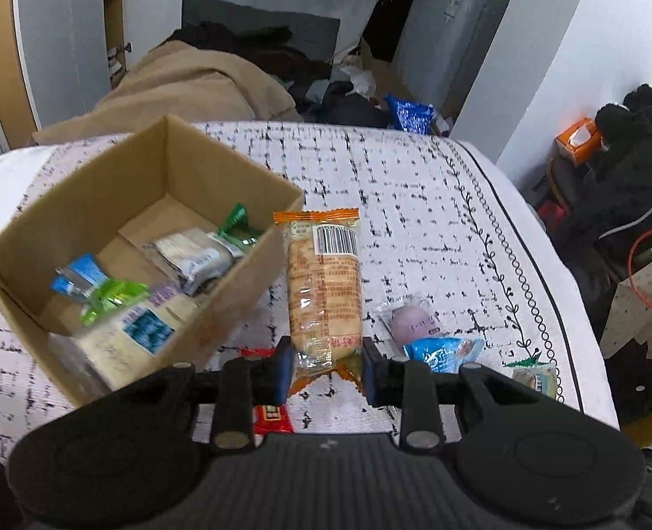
Input: Checking: how far is the surface at (x=266, y=362) from my camera right now? Use inches. Leave out the unit.
Output: 4.0
Input: depth from camera for the surface at (x=333, y=218)
Use inches. Leave out the unit.
Output: 6.3
Input: Which would the camera see as farther away: the surface at (x=144, y=299) or the surface at (x=165, y=270)?
Output: surface at (x=165, y=270)
Input: What distance separates the surface at (x=250, y=177) from the camera? Use inches. Leave out the unit.
Output: 9.4
Input: If you measured from the camera, would the surface at (x=297, y=284) or the surface at (x=393, y=75) be closer?
Output: surface at (x=297, y=284)
Input: What's the distance between the surface at (x=266, y=362) and the surface at (x=250, y=177)? Use inches. Leave out the unit.
Output: 6.8
Input: What's the 3D distance the surface at (x=297, y=284) to the surface at (x=333, y=218)? Use inches. Leave out the unit.
Output: 1.5
